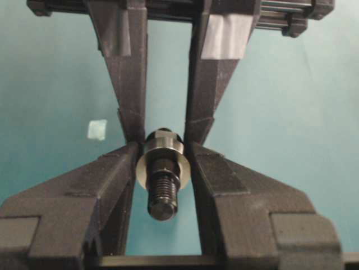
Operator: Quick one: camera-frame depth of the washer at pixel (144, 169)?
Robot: 15.9 centimeters
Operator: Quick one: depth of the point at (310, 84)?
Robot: 28.0 centimeters
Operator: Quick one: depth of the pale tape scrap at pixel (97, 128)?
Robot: 22.3 centimeters
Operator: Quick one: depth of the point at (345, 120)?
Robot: 26.9 centimeters
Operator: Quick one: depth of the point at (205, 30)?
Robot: 12.8 centimeters
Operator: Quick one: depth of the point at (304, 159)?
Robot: 24.3 centimeters
